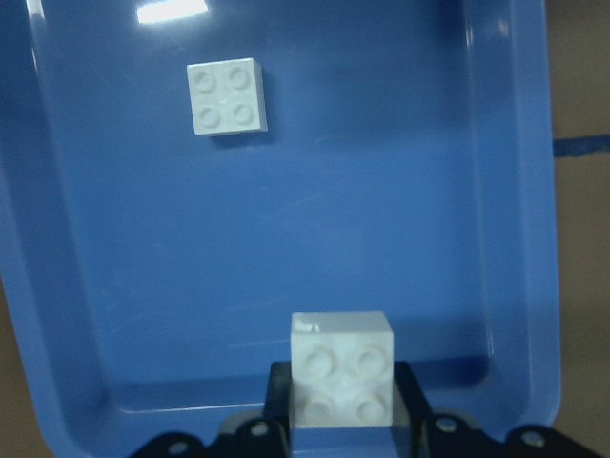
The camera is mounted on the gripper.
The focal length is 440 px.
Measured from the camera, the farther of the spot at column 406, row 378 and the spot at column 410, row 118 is the spot at column 410, row 118.
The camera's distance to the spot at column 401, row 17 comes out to 212 mm.
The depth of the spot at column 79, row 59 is 230 mm.
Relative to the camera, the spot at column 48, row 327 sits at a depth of 231 mm.
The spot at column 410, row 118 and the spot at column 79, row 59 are 173 mm apart.
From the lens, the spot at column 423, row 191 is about 225 mm away.
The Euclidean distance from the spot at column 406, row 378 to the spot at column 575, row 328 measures 140 mm.
